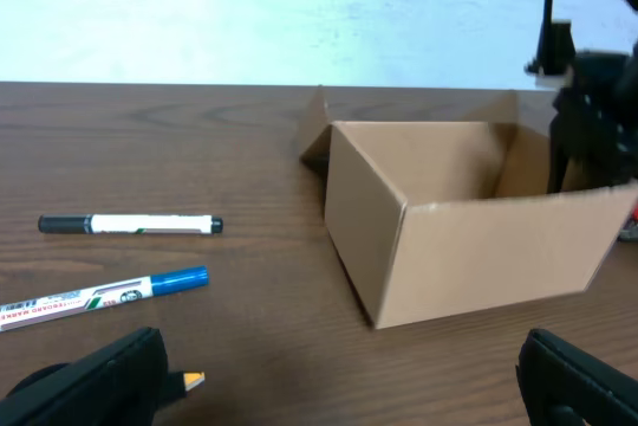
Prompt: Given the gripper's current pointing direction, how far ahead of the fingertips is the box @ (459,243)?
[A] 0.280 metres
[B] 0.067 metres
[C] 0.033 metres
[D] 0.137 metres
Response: [D]

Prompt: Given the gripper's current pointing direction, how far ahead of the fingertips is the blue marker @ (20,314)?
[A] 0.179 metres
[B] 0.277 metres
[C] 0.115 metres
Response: [C]

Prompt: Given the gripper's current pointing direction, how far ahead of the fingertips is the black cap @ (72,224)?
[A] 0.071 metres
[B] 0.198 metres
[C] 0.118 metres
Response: [B]

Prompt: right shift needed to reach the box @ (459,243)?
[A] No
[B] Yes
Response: [B]

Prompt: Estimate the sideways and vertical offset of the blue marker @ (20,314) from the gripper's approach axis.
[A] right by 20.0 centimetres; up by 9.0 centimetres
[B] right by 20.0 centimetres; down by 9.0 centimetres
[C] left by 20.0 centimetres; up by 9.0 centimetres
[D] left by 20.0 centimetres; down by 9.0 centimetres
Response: [D]

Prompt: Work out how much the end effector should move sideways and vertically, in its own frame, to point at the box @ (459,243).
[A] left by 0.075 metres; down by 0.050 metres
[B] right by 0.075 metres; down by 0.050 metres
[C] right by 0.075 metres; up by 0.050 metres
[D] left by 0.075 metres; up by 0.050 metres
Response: [B]

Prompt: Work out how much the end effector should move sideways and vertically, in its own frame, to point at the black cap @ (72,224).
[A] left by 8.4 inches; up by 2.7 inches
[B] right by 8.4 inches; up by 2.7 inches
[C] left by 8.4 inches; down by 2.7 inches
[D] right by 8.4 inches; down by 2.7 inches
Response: [C]

